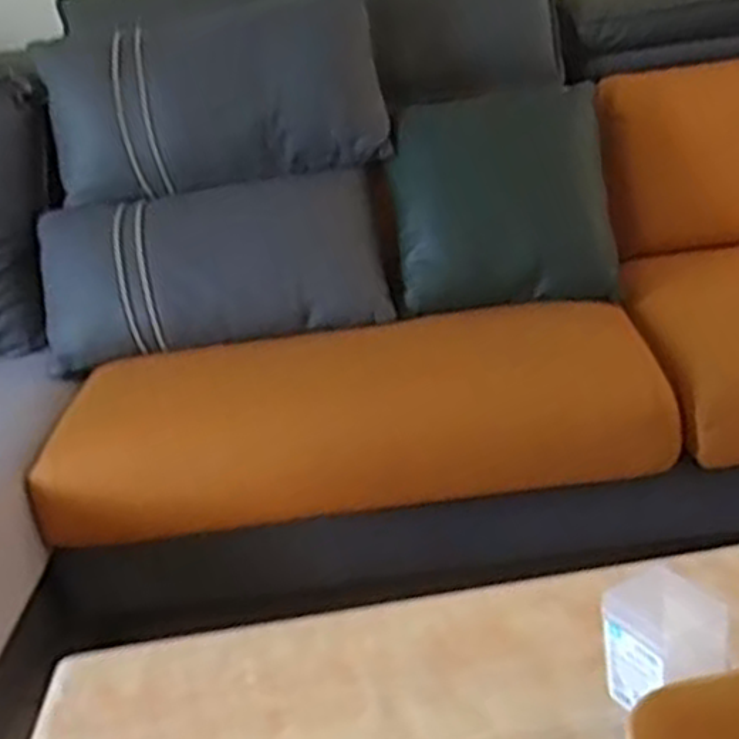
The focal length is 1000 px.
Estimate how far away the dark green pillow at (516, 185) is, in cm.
169.1
